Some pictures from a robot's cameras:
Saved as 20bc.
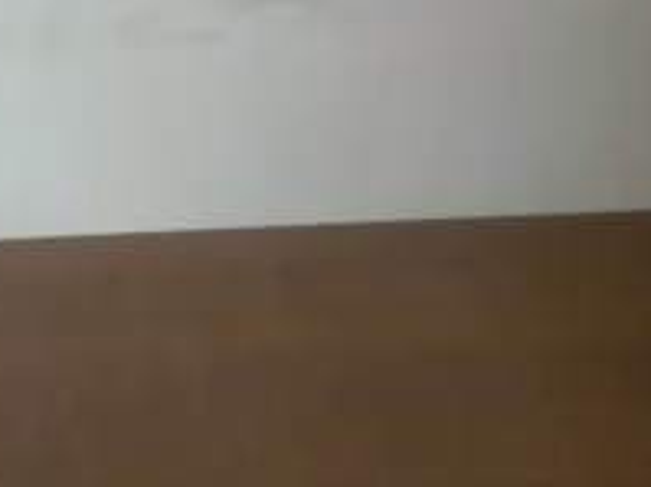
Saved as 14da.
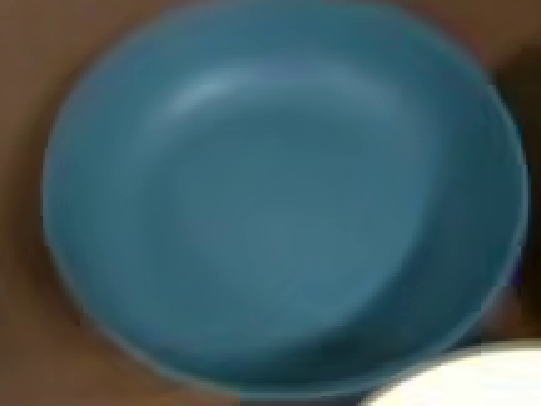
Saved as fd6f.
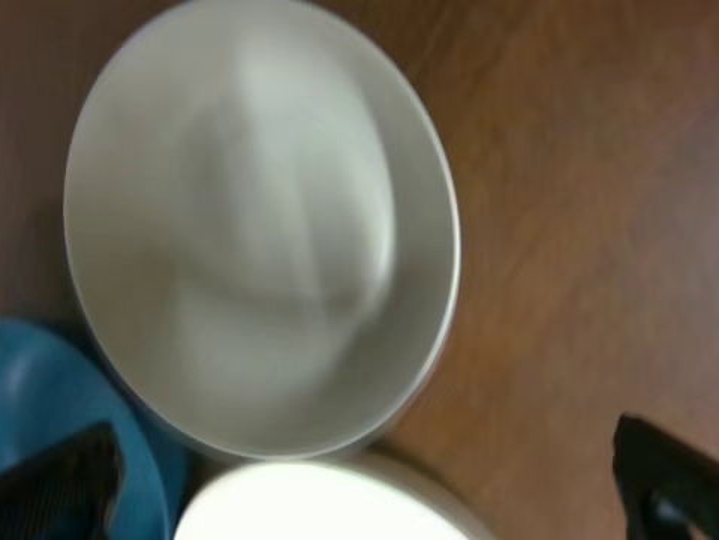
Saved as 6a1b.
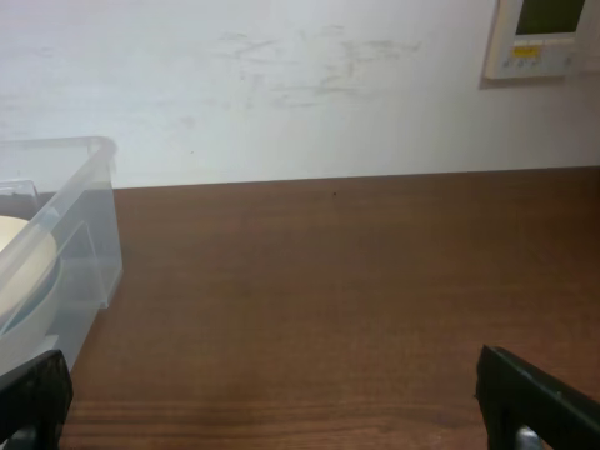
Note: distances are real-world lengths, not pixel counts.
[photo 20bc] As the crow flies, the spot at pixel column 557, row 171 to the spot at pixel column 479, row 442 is 10.5 in.
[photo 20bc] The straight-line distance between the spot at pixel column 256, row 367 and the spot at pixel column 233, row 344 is 0.9 in.
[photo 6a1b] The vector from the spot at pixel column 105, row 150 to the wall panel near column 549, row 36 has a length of 23.0 in.
